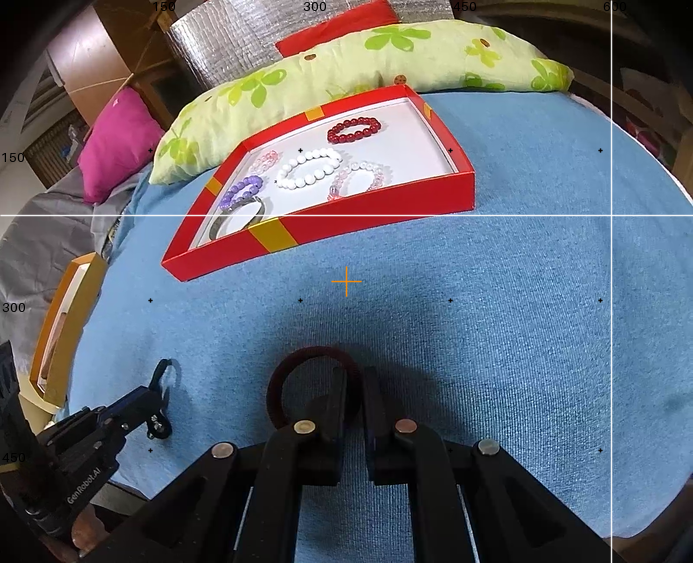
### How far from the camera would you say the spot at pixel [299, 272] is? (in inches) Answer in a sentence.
From the viewpoint of this photo, the spot at pixel [299, 272] is 6.8 inches away.

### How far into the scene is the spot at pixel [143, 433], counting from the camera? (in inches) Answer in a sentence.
From the lens, the spot at pixel [143, 433] is about 6.2 inches away.

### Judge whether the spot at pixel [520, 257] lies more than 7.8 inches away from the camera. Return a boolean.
false

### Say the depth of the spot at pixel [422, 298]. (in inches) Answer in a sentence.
The photo places the spot at pixel [422, 298] at a depth of 5.3 inches.

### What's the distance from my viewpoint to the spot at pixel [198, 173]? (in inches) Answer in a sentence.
The spot at pixel [198, 173] is at a depth of 16.8 inches.

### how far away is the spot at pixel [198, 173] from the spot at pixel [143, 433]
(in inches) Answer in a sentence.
The 3D distance between the spot at pixel [143, 433] and the spot at pixel [198, 173] comes to 19.0 inches.

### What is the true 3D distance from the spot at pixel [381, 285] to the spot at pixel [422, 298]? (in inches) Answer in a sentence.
Between the spot at pixel [381, 285] and the spot at pixel [422, 298], the distance is 1.0 inches.

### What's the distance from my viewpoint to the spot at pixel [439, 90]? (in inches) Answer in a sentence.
The spot at pixel [439, 90] is at a depth of 11.4 inches.

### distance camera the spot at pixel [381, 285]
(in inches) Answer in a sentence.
Along the camera's viewing axis, the spot at pixel [381, 285] is 5.8 inches out.

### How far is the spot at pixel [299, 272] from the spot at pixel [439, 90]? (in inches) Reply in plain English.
Straight-line distance, the spot at pixel [299, 272] to the spot at pixel [439, 90]: 14.5 inches.

